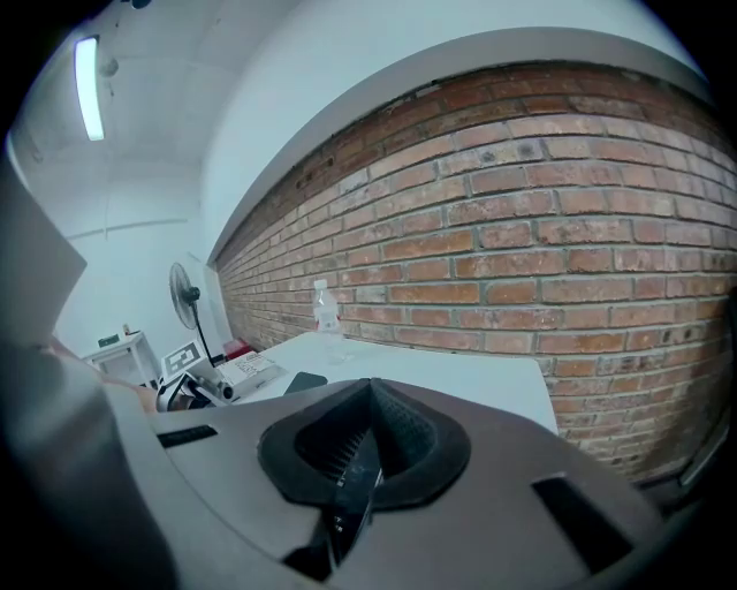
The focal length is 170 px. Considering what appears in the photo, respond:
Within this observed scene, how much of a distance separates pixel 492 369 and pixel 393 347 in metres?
0.275

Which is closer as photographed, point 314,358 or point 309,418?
point 309,418

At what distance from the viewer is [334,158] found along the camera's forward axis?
50.3 cm

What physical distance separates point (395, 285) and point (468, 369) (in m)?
0.277

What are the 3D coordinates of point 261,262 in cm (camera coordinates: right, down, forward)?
(-66.3, -19.5, 96.2)

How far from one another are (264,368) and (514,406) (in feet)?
1.799

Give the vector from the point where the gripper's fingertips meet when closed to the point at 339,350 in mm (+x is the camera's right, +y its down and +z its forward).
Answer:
(-75, 99, 340)

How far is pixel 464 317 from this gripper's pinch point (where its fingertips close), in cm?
35.9

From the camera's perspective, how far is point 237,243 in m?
1.220

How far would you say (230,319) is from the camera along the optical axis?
1977mm

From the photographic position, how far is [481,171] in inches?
11.51

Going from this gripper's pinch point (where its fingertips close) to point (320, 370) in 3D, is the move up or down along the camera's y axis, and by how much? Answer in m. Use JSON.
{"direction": "down", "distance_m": 0.152}

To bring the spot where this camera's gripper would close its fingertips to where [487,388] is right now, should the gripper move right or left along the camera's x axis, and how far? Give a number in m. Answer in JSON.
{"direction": "right", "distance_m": 0.229}

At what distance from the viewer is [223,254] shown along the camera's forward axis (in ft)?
5.264

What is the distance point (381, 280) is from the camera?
0.496 m

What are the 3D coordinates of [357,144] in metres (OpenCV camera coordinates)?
(-0.038, -0.465, 0.444)

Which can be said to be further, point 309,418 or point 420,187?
point 420,187

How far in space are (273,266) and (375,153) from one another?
0.756 m

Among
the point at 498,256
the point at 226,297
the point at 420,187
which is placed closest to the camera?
the point at 498,256

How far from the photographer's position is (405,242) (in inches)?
16.98

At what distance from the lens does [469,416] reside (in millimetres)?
61

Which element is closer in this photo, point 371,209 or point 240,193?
point 371,209

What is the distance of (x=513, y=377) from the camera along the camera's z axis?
0.272 metres

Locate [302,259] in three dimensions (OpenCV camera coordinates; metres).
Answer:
(-0.286, -0.144, 0.702)

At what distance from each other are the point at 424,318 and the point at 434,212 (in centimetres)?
26.6

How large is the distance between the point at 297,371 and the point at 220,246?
68.00 inches

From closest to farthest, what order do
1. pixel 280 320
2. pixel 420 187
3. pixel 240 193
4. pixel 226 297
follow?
1. pixel 420 187
2. pixel 240 193
3. pixel 280 320
4. pixel 226 297
